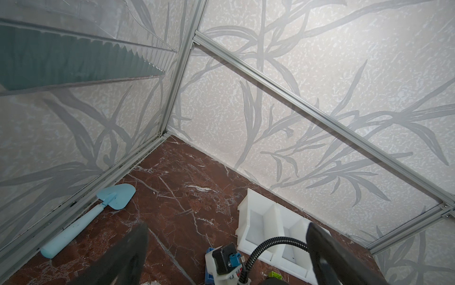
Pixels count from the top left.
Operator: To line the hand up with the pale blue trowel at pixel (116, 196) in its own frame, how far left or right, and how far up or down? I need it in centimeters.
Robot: left 27.0 / down 20.2
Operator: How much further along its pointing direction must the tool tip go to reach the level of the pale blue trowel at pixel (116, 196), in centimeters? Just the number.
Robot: 23.8
